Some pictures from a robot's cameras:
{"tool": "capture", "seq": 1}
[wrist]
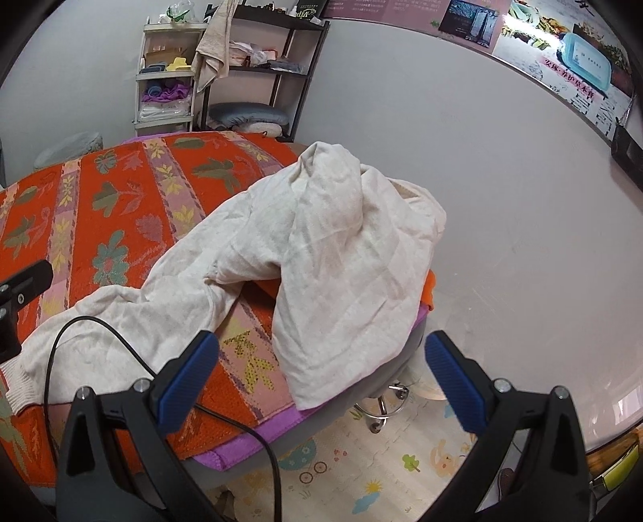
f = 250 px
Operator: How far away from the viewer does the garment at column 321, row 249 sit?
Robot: About 20.5 cm
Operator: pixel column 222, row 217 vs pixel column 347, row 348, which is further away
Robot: Pixel column 222, row 217
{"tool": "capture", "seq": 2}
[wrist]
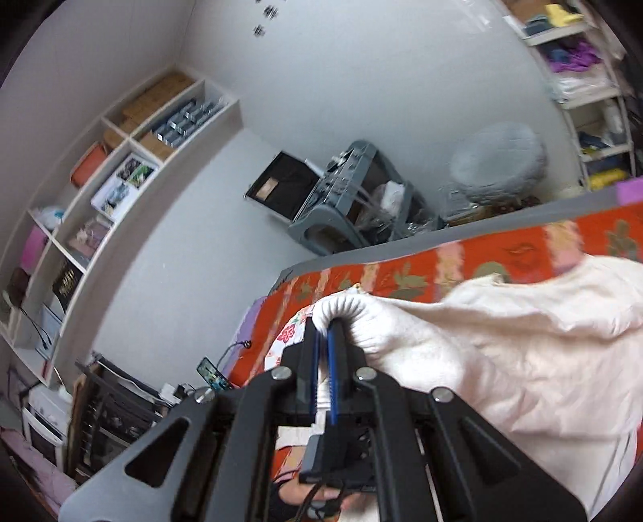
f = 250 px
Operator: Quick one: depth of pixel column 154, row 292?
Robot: About 98.7 cm
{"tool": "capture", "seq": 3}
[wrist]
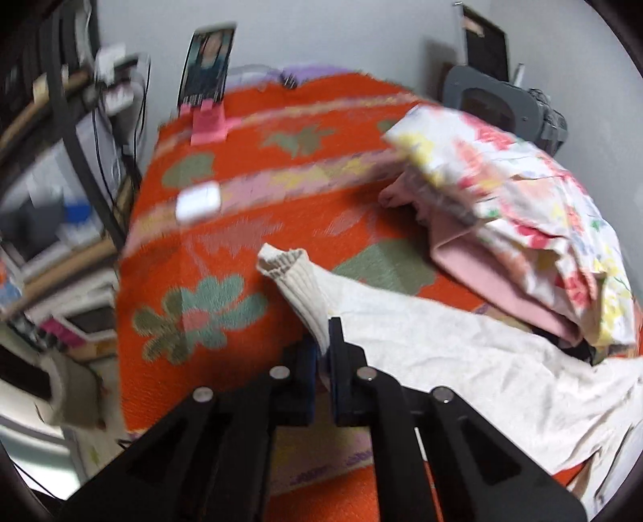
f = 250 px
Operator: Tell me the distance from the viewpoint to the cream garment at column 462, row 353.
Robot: About 14.7 cm
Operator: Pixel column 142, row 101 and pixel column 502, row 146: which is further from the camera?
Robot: Pixel column 142, row 101
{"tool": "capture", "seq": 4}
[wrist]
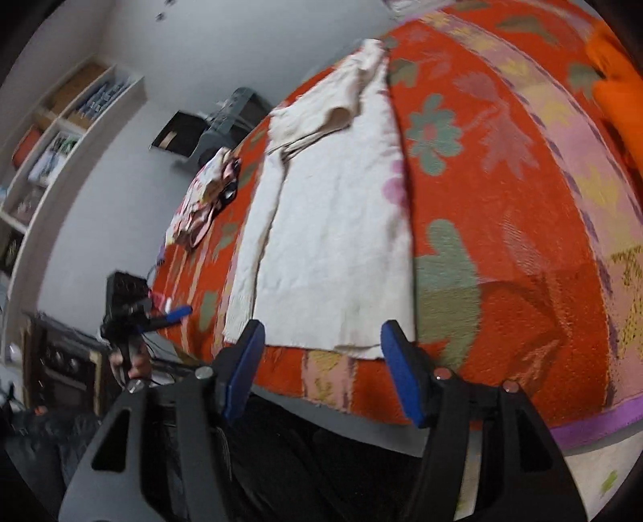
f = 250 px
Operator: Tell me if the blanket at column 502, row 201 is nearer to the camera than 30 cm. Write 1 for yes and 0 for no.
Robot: 1
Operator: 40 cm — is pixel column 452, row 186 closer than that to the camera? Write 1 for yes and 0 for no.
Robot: 1
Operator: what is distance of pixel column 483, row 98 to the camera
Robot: About 15.9 cm
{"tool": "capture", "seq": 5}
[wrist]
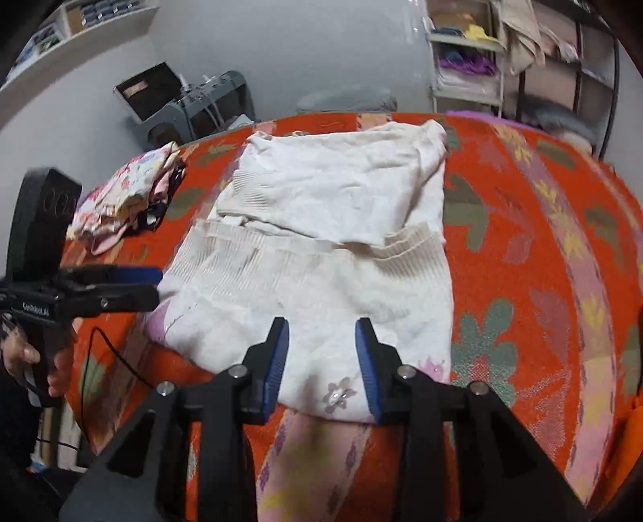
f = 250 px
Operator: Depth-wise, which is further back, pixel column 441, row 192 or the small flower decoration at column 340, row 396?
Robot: Pixel column 441, row 192
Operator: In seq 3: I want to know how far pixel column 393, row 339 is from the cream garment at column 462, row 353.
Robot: About 5.5 cm
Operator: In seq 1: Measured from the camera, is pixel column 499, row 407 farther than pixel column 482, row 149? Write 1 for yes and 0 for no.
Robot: 0
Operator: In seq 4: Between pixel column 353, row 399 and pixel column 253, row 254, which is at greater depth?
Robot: Pixel column 253, row 254
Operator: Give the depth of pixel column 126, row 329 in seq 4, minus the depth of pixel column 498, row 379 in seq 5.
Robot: 17.2 cm
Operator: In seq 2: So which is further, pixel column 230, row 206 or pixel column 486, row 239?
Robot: Pixel column 230, row 206
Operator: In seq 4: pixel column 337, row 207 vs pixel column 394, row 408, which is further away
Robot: Pixel column 337, row 207
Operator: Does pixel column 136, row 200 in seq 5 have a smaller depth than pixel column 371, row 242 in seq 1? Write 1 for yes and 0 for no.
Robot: 0
